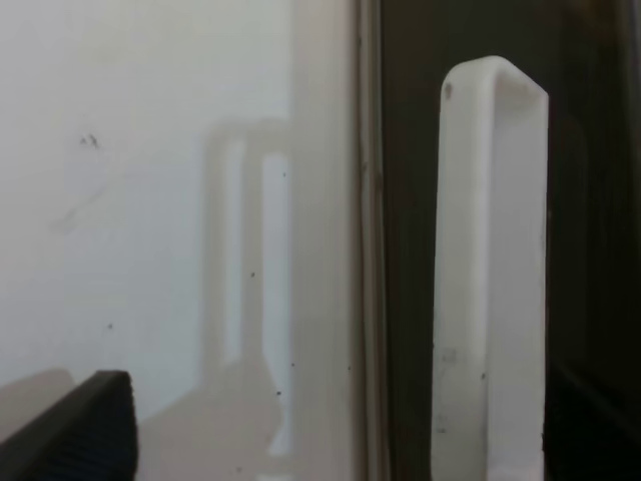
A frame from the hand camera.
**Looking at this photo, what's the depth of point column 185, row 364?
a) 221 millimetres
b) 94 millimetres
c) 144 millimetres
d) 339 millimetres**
c) 144 millimetres

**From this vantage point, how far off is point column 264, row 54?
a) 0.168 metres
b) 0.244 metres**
a) 0.168 metres

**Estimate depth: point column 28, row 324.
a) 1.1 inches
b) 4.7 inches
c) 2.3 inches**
b) 4.7 inches

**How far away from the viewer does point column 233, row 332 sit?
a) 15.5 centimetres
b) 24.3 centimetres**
a) 15.5 centimetres

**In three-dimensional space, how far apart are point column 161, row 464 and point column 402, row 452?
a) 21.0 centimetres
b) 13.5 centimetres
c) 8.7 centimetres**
c) 8.7 centimetres

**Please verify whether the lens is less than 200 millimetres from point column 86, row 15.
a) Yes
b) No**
a) Yes

